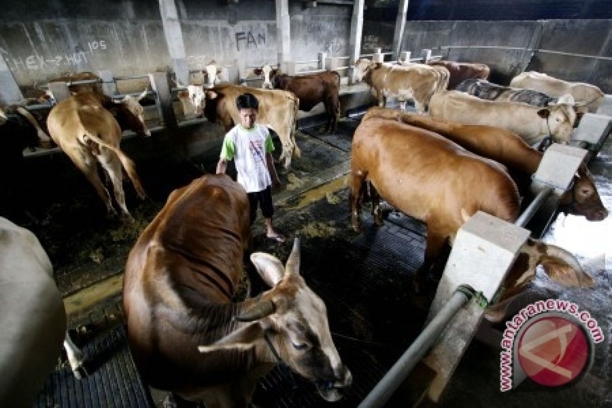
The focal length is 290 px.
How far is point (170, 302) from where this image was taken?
2.09 meters

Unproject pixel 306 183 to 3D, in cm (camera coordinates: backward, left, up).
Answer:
(-666, -2, 47)

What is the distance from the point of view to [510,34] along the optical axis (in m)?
15.5

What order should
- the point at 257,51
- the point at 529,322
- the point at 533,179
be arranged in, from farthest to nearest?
the point at 257,51, the point at 533,179, the point at 529,322

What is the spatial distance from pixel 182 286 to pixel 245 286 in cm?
186

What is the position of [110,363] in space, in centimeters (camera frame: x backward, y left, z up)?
(-307, 205, -167)

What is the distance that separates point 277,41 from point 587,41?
1455 cm

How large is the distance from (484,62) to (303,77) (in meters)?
12.5

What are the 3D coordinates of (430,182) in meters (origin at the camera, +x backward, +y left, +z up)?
(-3.65, -1.54, 0.26)

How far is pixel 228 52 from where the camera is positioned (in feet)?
51.3

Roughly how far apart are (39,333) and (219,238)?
4.66 feet

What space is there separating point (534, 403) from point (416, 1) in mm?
24130

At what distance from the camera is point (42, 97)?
7277mm

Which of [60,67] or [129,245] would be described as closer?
[129,245]

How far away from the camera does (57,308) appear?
232 cm

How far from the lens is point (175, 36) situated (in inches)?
485

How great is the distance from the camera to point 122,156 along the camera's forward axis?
14.7 ft

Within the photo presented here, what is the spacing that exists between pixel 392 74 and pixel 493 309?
31.1 feet

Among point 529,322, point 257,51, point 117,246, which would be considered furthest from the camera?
point 257,51

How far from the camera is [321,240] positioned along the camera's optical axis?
16.1 feet

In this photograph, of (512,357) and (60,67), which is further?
(60,67)

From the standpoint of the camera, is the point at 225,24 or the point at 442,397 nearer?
the point at 442,397

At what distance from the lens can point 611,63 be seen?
12.5 meters
